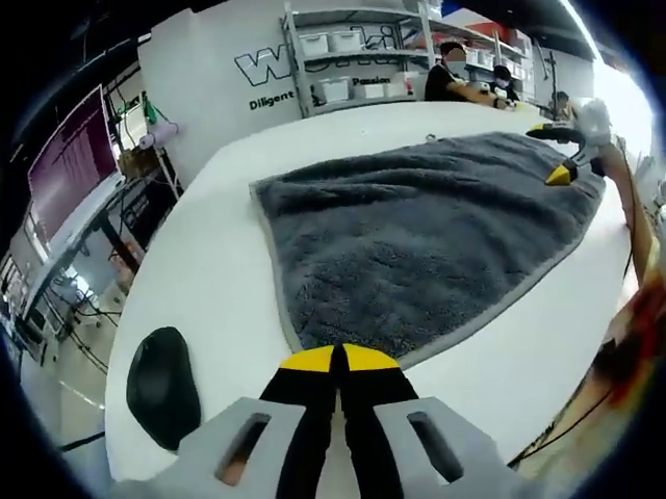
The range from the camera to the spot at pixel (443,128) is 0.456 meters.
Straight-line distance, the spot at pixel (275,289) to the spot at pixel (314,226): 0.074 meters.
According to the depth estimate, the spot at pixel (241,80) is 1.782 meters from the camera.
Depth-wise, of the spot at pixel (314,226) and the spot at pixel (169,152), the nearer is the spot at pixel (314,226).
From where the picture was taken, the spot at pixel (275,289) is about 0.169 meters away.
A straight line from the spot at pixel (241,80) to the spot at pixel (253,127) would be 0.632 meters long.
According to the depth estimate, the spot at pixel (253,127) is 2.179 meters from the camera.
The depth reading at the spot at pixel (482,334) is 0.109 meters.
